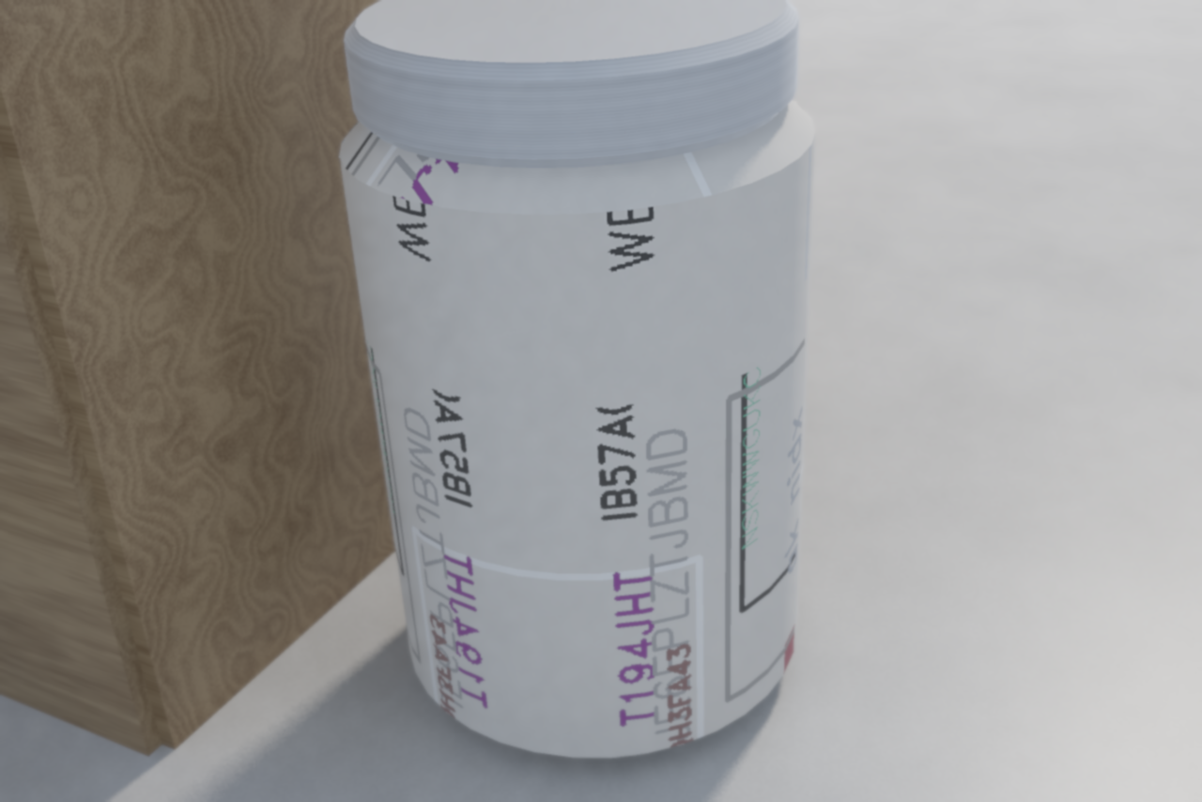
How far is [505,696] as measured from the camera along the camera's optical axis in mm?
231

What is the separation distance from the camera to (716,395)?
8.05 inches

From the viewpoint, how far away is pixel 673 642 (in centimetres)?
22.4

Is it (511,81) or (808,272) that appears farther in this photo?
(808,272)

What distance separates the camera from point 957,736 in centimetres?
24.2

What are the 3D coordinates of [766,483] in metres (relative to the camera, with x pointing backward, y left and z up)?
(-0.222, -0.028, -0.014)

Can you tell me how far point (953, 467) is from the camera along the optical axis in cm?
32.3

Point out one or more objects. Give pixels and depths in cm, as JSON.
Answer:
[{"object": "jar", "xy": [587, 353], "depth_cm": 19.5}]

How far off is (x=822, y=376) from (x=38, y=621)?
0.698ft

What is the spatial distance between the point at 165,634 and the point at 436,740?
0.05m

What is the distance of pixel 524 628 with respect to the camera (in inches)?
8.72

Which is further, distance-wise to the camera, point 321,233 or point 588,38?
point 321,233

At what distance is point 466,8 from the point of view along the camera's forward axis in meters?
0.21

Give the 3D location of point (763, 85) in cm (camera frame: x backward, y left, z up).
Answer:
(-19.3, -2.4, 4.6)

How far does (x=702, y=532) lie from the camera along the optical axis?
215mm

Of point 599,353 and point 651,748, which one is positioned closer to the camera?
point 599,353

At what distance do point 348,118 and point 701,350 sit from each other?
9.9cm
